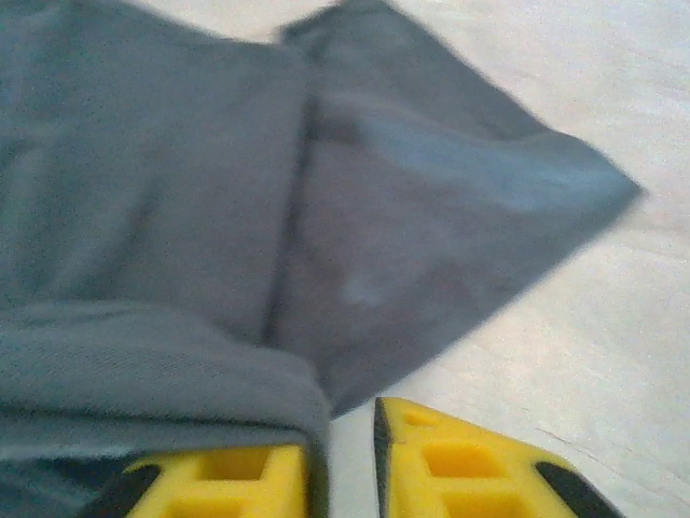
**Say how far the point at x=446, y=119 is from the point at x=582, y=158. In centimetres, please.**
7.0 centimetres

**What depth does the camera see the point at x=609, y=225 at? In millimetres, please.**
199 millimetres

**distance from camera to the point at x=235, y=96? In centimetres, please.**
23.1 centimetres

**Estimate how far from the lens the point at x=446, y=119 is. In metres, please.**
0.227 metres

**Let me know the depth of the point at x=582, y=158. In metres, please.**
0.196 metres

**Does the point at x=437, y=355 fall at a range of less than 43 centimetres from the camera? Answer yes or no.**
yes

